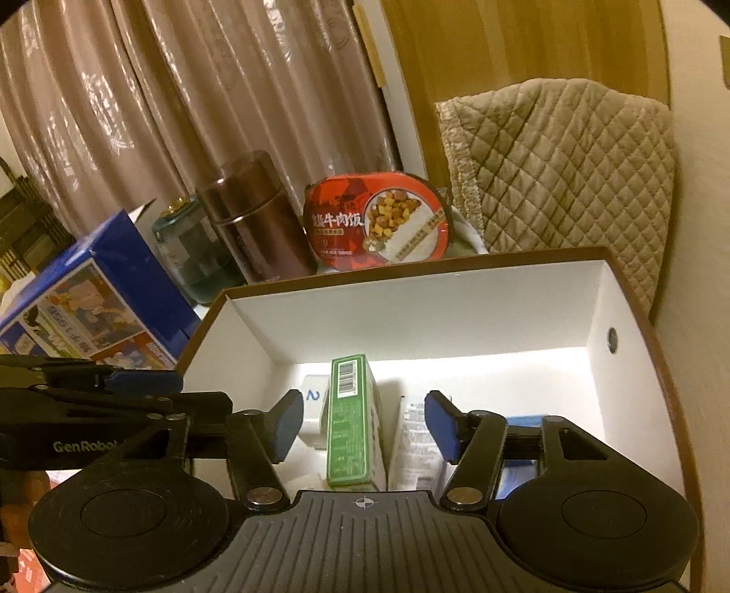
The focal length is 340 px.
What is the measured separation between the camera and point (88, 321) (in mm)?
284

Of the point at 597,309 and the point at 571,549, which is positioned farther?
the point at 597,309

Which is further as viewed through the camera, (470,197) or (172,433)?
(470,197)

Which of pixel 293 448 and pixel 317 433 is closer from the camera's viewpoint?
pixel 317 433

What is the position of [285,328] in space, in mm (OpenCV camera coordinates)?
(-76, 12, 331)

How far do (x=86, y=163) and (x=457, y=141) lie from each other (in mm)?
1683

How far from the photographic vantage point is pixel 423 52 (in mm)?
349

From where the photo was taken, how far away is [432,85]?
0.382 m

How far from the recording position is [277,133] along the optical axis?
113.4 cm

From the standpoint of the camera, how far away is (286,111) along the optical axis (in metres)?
1.092

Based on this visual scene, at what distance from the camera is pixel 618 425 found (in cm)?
18.9

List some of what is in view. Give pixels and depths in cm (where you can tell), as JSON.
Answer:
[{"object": "green carton", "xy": [354, 424], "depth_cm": 23.4}, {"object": "red meal tray", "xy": [377, 224], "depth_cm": 40.7}, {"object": "brown metal flask", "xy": [258, 219], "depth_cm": 40.2}, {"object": "glass jar", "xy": [192, 251]}, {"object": "quilted cover", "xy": [561, 183], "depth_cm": 39.9}, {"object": "blue picture box", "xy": [91, 301], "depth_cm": 27.0}]

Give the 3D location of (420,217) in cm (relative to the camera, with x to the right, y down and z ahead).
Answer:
(6.5, -11.1, 37.3)

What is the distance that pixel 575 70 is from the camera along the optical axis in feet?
1.099

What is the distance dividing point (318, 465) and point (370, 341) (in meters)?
0.124

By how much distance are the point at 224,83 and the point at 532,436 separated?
4.732ft

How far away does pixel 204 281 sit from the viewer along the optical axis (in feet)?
1.591

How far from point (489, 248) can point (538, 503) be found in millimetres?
466
